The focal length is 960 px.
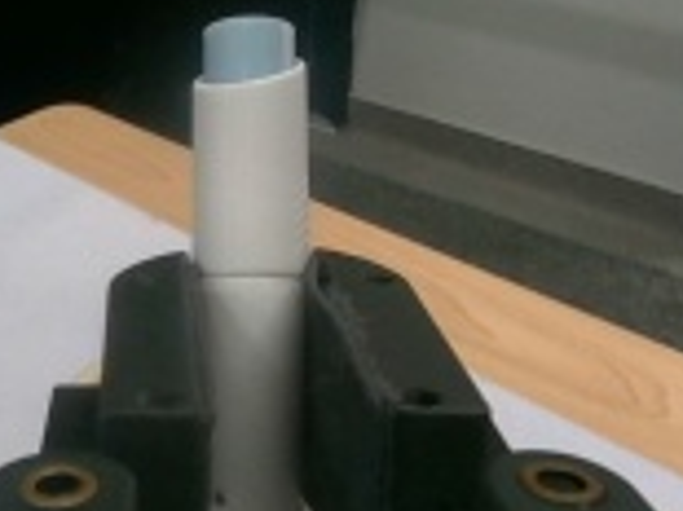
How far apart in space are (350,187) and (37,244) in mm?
1372

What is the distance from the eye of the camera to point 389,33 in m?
1.916

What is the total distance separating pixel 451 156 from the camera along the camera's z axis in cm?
193.4

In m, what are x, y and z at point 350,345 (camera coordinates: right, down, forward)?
(0.000, 0.008, 0.085)

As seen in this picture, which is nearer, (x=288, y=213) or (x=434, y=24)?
(x=288, y=213)

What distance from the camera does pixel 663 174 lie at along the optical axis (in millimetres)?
1734

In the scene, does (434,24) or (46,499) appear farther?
(434,24)

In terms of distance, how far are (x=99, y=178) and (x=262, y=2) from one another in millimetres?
867

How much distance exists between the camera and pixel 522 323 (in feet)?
1.592

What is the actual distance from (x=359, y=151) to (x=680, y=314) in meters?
0.683

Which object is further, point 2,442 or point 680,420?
point 680,420

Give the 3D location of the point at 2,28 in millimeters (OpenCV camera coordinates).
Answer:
(-390, -263, 1061)

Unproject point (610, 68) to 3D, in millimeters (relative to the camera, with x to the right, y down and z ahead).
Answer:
(433, -310, 1701)

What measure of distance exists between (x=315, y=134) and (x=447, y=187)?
315 millimetres

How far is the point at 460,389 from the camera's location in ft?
0.260

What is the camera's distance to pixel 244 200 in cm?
9.3

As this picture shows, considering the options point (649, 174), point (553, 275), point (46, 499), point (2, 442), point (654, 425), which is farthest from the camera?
point (649, 174)

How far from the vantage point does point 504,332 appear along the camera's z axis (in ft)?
1.575

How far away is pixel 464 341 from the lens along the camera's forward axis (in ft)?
1.545

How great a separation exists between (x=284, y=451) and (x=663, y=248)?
5.595 ft

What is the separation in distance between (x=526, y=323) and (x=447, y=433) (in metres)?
0.418

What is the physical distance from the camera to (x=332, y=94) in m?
1.975

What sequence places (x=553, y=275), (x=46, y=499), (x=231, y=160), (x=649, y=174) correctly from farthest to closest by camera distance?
(x=649, y=174) → (x=553, y=275) → (x=231, y=160) → (x=46, y=499)
